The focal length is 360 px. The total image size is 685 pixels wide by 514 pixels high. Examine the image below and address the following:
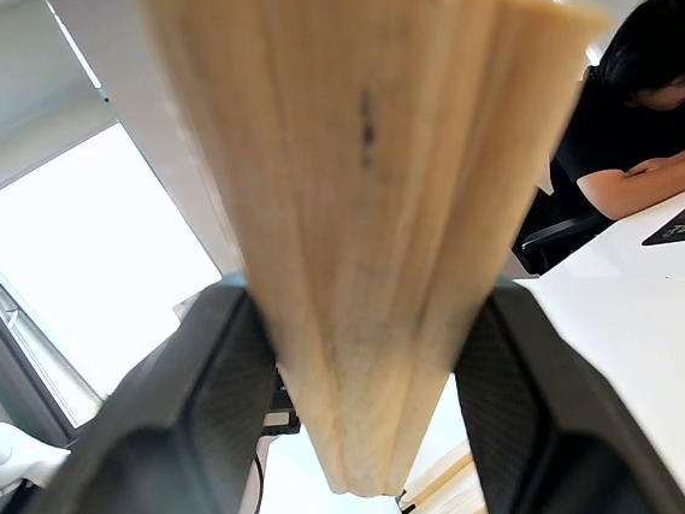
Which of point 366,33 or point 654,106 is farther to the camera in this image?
point 654,106

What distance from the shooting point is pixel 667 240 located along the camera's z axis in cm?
62.4

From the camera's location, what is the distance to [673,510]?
0.140ft

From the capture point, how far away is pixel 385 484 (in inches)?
5.17

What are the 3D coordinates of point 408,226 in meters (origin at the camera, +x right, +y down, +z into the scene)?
(0.011, -0.005, 0.061)

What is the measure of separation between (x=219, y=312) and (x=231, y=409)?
17 millimetres

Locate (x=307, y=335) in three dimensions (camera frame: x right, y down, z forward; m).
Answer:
(-0.007, 0.016, 0.076)

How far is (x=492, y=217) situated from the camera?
0.197ft

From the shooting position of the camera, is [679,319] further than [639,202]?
No

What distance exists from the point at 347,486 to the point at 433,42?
0.470 feet

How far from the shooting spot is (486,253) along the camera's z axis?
63 mm

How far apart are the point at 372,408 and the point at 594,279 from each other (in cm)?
71.1

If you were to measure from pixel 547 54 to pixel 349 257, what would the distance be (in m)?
0.040

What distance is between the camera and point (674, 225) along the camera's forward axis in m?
0.665

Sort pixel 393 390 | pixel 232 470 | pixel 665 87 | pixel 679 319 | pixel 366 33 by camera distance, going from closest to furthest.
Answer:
pixel 366 33
pixel 232 470
pixel 393 390
pixel 679 319
pixel 665 87

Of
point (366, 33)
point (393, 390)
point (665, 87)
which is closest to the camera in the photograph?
point (366, 33)

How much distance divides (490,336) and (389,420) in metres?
0.047

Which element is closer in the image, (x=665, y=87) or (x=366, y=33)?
(x=366, y=33)

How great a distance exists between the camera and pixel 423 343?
2.98 inches

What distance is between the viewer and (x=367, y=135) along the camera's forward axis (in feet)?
0.178

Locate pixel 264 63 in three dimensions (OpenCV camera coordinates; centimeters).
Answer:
(-1.1, -2.6, 5.0)

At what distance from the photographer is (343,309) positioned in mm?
70

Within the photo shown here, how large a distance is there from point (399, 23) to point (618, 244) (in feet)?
2.903
